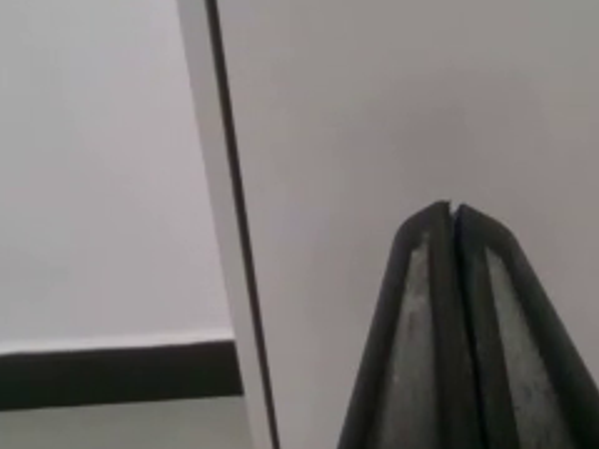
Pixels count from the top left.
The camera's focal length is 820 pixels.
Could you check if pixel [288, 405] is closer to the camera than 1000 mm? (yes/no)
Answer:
Yes.
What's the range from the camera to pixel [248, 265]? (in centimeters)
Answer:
Approx. 36.9 cm.
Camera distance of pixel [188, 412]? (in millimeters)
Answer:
Approx. 873 mm.
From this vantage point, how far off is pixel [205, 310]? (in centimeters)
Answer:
Approx. 82.6 cm.
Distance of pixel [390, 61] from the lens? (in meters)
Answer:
Approx. 0.312 m.
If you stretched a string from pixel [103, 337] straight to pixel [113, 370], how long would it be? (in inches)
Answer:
Approx. 1.6 in.
